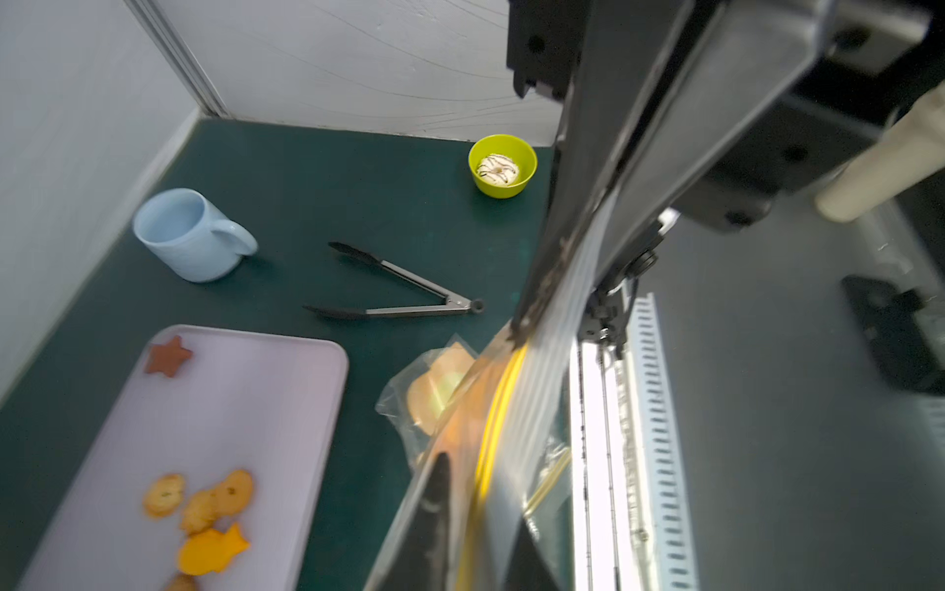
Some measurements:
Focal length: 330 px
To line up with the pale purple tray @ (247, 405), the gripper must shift left.
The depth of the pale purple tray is forty-two centimetres.
